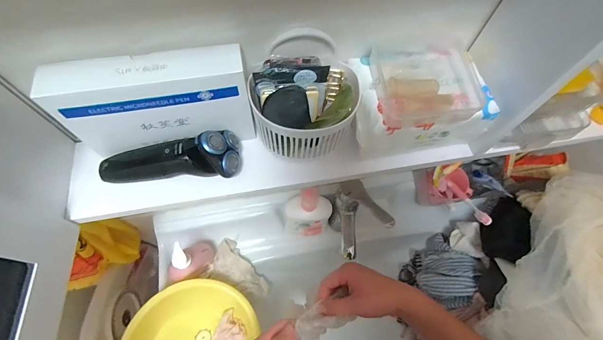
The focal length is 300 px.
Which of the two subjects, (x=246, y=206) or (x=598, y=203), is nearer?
(x=598, y=203)

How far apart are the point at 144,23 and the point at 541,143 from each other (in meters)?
0.547

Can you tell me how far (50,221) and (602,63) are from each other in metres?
0.645

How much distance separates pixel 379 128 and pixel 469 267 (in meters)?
0.454

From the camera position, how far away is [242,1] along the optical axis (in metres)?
0.463

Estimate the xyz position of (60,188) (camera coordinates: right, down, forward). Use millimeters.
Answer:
(-267, 21, 333)

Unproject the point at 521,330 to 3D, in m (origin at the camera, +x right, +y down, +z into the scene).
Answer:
(0.346, 0.252, 0.472)

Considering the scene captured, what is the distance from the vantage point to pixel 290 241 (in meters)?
0.709

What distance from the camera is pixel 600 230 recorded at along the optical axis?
0.430 metres

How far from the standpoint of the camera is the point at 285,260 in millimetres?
715

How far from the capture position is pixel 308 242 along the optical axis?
70.8 cm

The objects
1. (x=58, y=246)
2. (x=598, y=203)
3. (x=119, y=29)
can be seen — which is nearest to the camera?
(x=58, y=246)

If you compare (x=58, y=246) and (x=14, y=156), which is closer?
(x=14, y=156)

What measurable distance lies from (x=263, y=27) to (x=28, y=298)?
0.421 metres

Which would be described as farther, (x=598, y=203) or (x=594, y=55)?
(x=598, y=203)

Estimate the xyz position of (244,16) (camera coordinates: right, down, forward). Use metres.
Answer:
(-0.086, -0.233, 0.457)

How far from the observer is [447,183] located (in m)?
0.644

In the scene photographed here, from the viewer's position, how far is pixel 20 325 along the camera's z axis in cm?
26.4

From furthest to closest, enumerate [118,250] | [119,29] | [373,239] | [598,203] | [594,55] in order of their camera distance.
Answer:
1. [373,239]
2. [118,250]
3. [598,203]
4. [119,29]
5. [594,55]

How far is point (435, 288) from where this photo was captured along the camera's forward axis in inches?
25.02

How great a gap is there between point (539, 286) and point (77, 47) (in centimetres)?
72.1

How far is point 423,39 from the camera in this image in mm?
351

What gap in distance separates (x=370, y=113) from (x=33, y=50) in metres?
0.361
